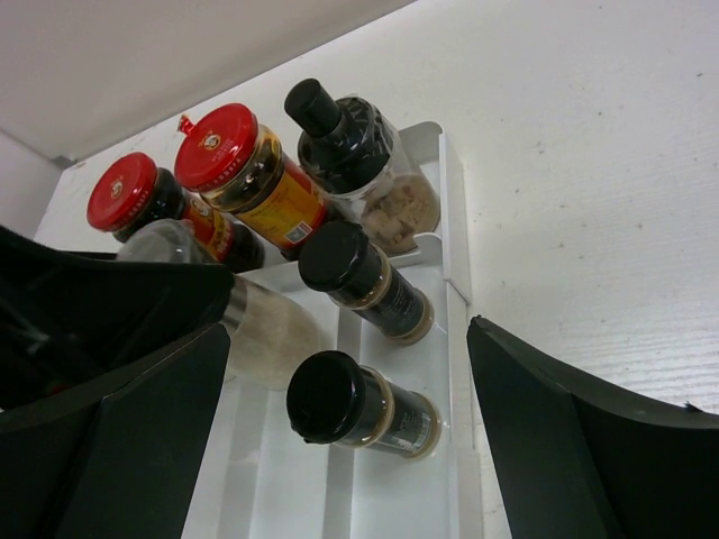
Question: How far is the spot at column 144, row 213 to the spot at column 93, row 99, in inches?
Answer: That's roughly 19.2 inches.

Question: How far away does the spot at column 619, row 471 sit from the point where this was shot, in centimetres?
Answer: 6.3 centimetres.

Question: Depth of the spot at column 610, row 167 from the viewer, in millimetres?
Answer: Maybe 292 millimetres.

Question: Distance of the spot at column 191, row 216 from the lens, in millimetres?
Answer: Its depth is about 344 millimetres.

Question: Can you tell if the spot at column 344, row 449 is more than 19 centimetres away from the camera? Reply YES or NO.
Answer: YES

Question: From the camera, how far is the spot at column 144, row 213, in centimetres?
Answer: Looks like 31.4 centimetres.

